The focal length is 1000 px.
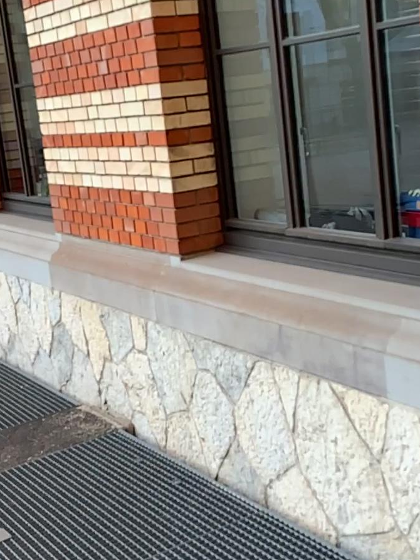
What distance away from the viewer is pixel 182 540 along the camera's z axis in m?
3.70

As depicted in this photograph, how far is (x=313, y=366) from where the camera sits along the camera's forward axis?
11.6 feet

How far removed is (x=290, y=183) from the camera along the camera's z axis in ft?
15.1

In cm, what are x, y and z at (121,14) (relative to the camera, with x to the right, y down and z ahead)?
(-41, -123, 457)

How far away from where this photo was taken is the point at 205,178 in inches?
176

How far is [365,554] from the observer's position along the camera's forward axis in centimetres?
339

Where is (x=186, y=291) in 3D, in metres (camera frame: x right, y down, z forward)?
(-0.10, 0.05, 4.31)

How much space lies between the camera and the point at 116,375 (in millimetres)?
5008

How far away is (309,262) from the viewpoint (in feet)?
12.9

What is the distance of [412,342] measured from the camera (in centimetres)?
309

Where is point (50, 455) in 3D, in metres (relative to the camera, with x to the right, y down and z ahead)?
(-0.75, 0.83, 4.77)

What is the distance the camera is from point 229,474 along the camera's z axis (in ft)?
13.7
